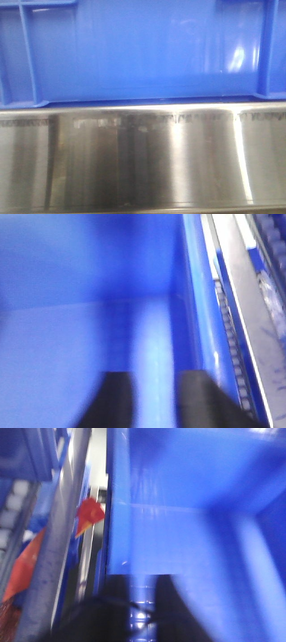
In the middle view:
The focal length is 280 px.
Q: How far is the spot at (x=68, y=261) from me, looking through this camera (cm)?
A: It's roughly 38.3 centimetres from the lens.
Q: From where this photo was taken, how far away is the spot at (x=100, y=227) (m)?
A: Approximately 0.347 metres.
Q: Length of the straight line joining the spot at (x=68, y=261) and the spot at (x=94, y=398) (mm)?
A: About 320 millimetres.
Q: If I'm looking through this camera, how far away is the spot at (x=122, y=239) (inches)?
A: Depth: 14.2 inches.
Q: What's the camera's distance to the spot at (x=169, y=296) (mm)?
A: Estimated at 432 millimetres.
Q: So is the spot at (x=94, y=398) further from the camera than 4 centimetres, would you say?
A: Yes.
